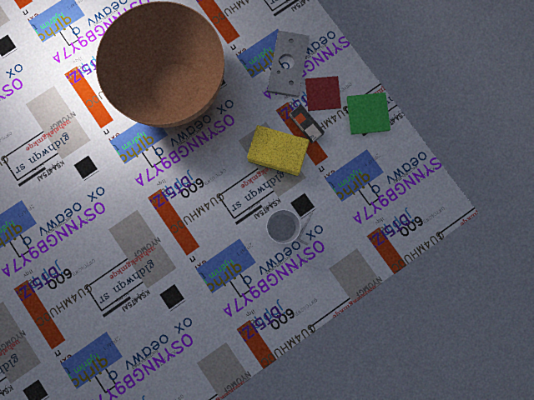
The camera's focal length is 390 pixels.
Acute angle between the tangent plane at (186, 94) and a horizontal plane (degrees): 0
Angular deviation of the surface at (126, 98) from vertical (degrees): 31
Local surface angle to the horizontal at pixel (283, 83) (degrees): 0
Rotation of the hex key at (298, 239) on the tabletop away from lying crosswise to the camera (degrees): 62
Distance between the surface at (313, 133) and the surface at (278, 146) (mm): 76
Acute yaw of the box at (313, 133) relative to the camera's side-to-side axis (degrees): 51
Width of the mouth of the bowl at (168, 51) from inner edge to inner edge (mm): 218
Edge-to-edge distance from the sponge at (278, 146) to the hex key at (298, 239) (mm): 75
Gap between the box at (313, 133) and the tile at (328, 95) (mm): 7
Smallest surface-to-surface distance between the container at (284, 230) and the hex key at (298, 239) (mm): 9
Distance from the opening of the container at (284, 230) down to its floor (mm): 65
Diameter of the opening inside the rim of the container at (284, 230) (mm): 59
